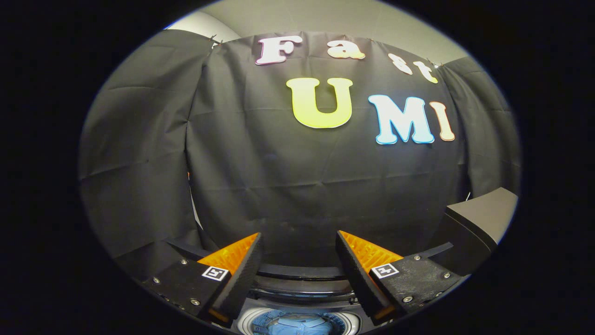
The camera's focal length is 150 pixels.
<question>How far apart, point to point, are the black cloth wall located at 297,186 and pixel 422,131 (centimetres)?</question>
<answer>Roughly 73 cm in a straight line.</answer>
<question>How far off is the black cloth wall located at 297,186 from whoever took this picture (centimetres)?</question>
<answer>Approximately 65 cm.</answer>
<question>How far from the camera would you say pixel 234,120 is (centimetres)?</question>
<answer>Somewhere near 58 cm.</answer>
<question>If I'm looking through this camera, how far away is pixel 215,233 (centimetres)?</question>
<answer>It's roughly 59 cm from the lens.</answer>
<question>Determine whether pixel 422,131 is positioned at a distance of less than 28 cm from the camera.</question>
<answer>nope</answer>
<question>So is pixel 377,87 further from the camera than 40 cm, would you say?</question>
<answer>yep</answer>
